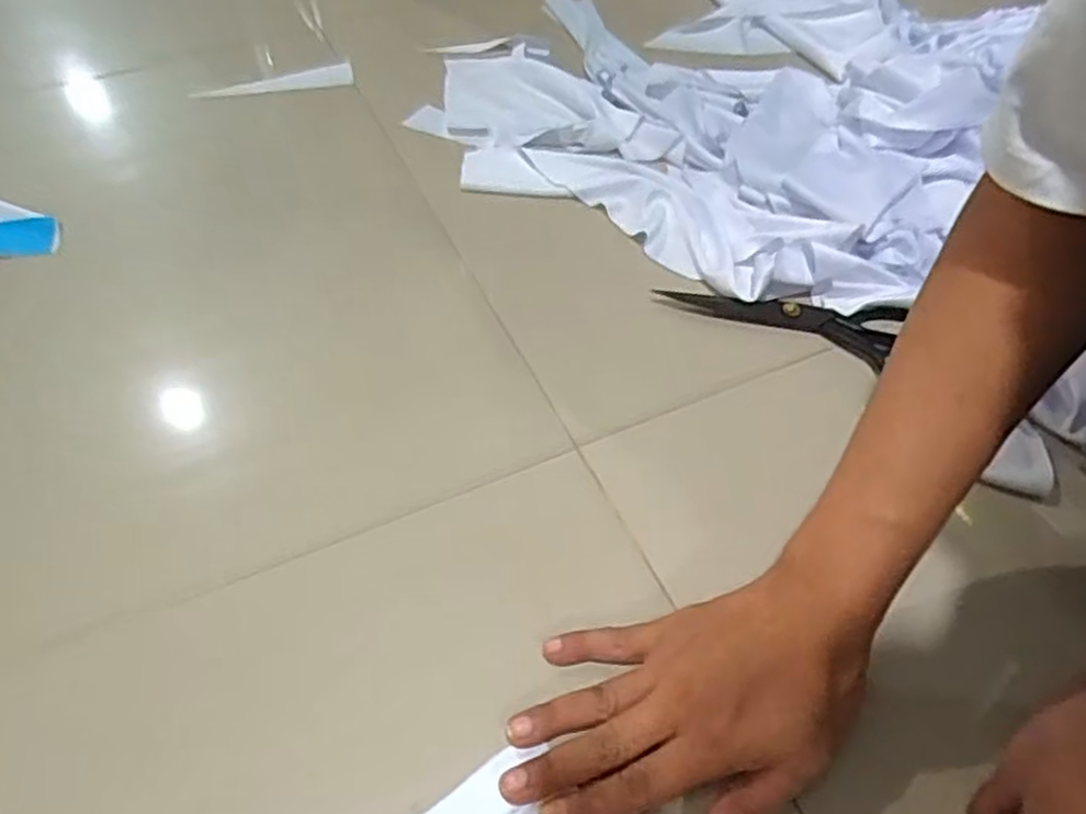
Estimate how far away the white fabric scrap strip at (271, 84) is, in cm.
79.7
